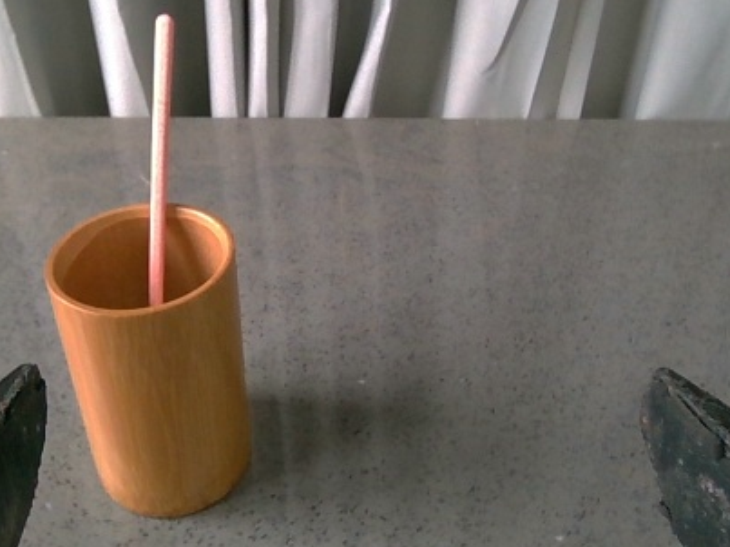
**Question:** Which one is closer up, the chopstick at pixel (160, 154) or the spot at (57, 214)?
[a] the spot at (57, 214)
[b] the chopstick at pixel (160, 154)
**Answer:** [b] the chopstick at pixel (160, 154)

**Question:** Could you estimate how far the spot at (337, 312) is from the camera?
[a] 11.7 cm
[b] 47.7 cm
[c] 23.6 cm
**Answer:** [b] 47.7 cm

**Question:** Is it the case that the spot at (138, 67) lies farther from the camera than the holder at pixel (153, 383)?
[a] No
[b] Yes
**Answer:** [b] Yes

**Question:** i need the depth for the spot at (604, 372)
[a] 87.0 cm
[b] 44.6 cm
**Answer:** [b] 44.6 cm

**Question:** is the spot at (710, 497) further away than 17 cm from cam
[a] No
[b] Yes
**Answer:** [a] No

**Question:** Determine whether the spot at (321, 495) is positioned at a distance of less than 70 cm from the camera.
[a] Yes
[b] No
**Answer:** [a] Yes

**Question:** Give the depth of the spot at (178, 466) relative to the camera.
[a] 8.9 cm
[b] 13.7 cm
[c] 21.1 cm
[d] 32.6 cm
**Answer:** [d] 32.6 cm

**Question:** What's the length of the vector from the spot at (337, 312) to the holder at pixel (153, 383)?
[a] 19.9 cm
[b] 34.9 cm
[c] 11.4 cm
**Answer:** [a] 19.9 cm

